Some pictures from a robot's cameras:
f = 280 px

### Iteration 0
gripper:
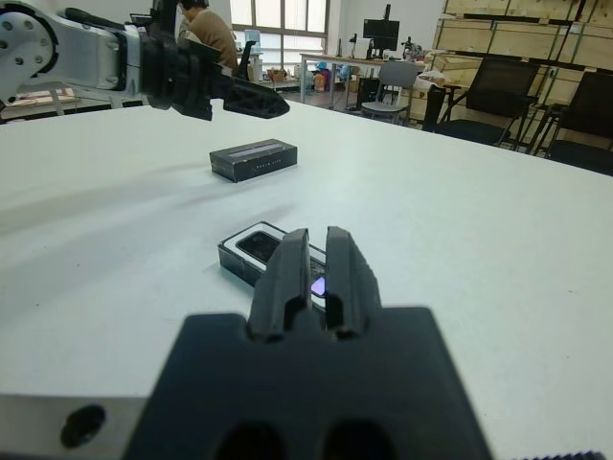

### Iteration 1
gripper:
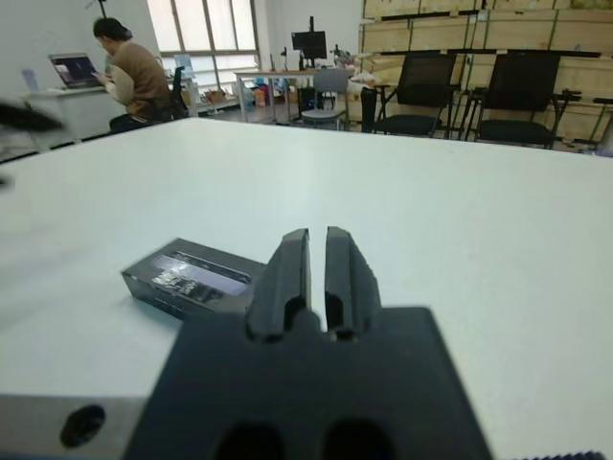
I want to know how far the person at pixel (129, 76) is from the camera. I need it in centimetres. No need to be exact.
The range from the camera to the person at pixel (129, 76) is 233 centimeters.
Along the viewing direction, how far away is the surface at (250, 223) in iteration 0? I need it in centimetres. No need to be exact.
The estimated depth of the surface at (250, 223) in iteration 0 from the camera is 29 centimeters.
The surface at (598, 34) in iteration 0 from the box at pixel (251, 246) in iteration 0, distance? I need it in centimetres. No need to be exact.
The segment joining the surface at (598, 34) in iteration 0 and the box at pixel (251, 246) in iteration 0 has a length of 343 centimeters.
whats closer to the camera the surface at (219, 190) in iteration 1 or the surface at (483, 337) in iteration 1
Between the surface at (219, 190) in iteration 1 and the surface at (483, 337) in iteration 1, the lens is nearest to the surface at (483, 337) in iteration 1.
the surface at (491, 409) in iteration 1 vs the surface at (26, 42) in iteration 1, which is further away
Of the surface at (491, 409) in iteration 1 and the surface at (26, 42) in iteration 1, the one farther from the camera is the surface at (26, 42) in iteration 1.
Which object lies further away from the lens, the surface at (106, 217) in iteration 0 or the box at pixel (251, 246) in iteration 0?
Comparing how far the surface at (106, 217) in iteration 0 and the box at pixel (251, 246) in iteration 0 are from the camera, the farther is the surface at (106, 217) in iteration 0.
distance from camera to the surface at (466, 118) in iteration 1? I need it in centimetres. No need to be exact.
From where the picture was taken, the surface at (466, 118) in iteration 1 is about 265 centimeters away.
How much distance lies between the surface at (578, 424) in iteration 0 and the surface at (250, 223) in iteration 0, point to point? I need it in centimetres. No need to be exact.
The straight-line distance between the surface at (578, 424) in iteration 0 and the surface at (250, 223) in iteration 0 is 28 centimeters.
